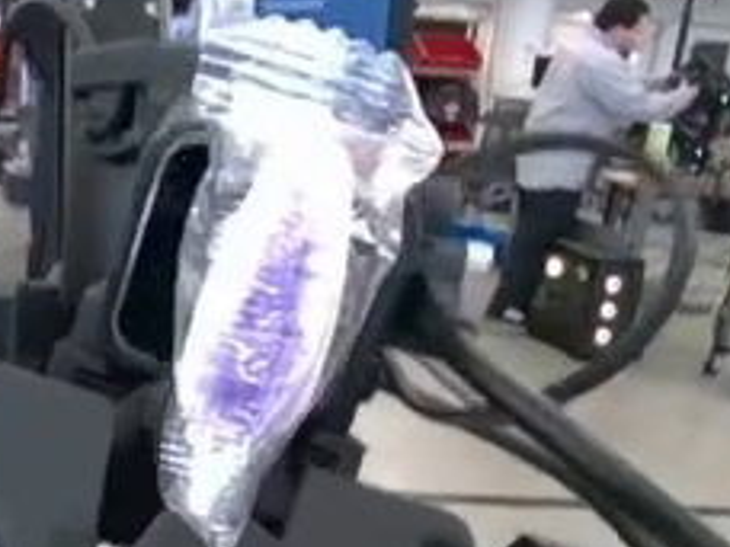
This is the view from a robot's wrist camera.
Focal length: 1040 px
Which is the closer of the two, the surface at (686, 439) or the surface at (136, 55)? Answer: The surface at (136, 55).
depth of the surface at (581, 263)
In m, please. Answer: 5.24 metres.
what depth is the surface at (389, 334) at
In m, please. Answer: 0.20 metres.
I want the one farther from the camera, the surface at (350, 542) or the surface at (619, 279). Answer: The surface at (619, 279).
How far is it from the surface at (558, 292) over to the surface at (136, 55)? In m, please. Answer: 5.17 metres.
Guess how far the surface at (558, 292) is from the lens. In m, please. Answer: 5.33 metres.
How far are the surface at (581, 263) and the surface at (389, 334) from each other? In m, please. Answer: 5.14 metres.
